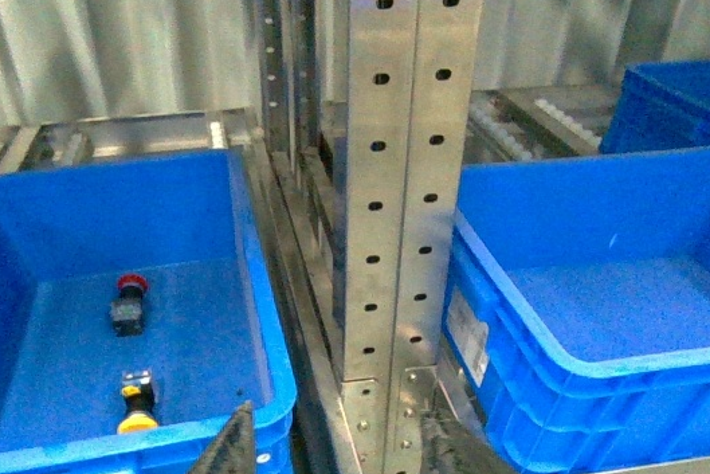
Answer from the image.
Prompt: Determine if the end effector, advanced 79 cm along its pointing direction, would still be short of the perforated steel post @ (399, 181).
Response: No.

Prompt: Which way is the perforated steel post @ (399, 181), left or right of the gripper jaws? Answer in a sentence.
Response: Relative to my fingers, the perforated steel post @ (399, 181) is on my right.

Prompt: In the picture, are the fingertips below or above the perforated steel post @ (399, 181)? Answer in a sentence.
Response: In the picture, the fingertips are below the perforated steel post @ (399, 181).

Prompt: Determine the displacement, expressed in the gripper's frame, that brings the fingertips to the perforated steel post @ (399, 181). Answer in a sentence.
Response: In the gripper's own frame, the offset from the fingertips to the perforated steel post @ (399, 181) is 7.1 cm to the right, 5.0 cm down and 32.1 cm forward.

